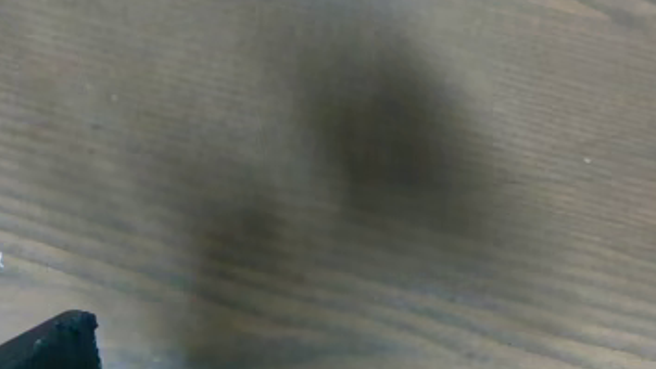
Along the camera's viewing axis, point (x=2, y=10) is 27.5 cm out.
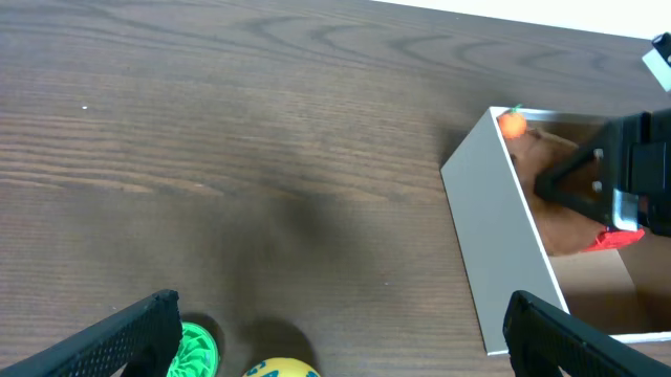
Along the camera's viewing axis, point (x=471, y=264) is 31.1 cm out.
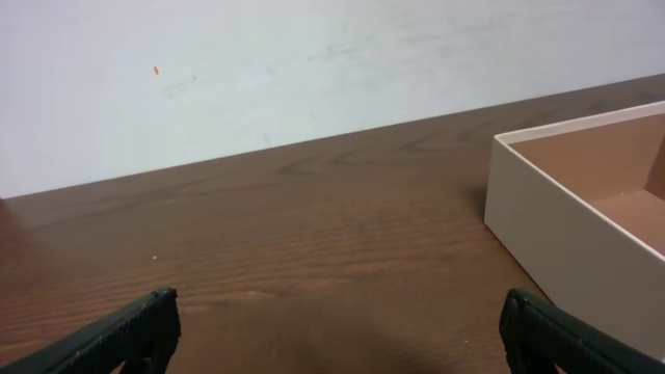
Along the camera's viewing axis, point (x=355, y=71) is 55.3 cm out.
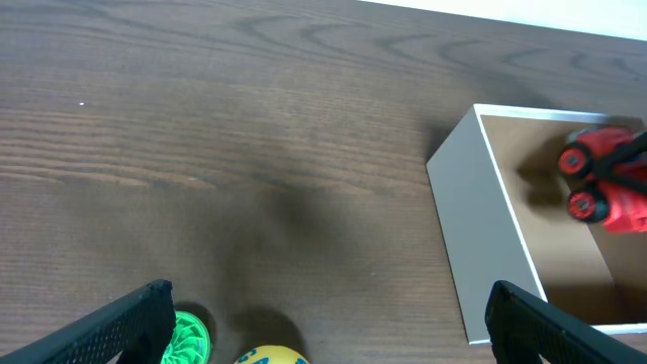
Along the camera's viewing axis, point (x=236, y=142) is 34.6 cm out.
